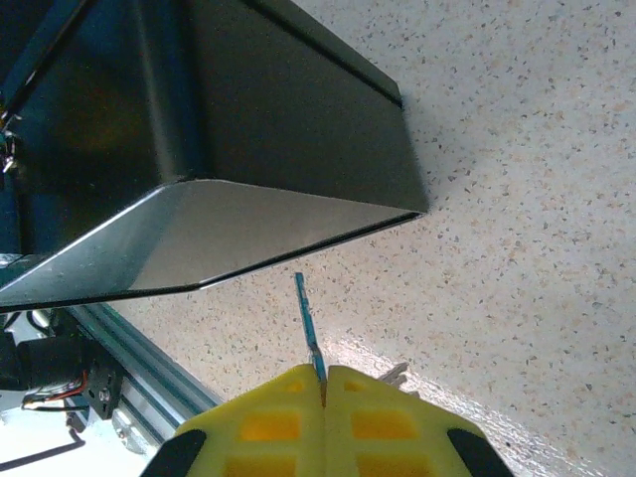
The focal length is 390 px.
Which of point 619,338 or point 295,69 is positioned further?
point 619,338

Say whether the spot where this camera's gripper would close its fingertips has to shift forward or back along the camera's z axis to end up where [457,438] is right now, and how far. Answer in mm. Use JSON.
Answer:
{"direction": "back", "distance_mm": 33}

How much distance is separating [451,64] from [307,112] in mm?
135

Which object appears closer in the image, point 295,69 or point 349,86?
point 295,69

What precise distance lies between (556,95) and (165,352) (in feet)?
1.294

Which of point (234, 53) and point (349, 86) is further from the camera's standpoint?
point (349, 86)

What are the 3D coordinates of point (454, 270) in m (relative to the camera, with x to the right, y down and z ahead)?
(0.079, 0.017, 0.227)

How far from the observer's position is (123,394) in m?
0.448

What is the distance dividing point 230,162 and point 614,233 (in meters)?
0.182

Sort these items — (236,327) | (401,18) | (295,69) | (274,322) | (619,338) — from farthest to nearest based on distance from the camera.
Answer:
1. (236,327)
2. (274,322)
3. (401,18)
4. (619,338)
5. (295,69)

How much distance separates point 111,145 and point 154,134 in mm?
23

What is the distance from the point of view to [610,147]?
0.185 m

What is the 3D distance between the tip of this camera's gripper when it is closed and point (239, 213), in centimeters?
7.2

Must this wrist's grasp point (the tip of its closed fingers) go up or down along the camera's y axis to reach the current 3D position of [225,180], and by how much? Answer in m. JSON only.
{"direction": "up", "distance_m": 0.051}

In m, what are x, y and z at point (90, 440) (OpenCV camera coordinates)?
(-0.292, 0.253, 0.492)

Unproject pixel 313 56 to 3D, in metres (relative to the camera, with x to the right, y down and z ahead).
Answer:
(-0.002, -0.076, 0.158)

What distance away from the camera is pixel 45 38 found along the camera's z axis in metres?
0.136

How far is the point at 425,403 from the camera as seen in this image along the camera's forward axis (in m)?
0.071

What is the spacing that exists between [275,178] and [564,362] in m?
0.174

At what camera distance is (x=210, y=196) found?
0.115 metres

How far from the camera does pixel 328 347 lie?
0.914 feet

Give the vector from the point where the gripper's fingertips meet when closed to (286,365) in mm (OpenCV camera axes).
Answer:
(-27, 61, 209)

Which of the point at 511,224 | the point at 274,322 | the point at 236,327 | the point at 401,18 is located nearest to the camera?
the point at 511,224

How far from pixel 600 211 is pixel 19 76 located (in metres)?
0.262

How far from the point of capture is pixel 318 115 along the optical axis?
0.151m

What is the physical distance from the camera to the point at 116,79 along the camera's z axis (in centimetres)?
11.2

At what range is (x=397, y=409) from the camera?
0.070 metres
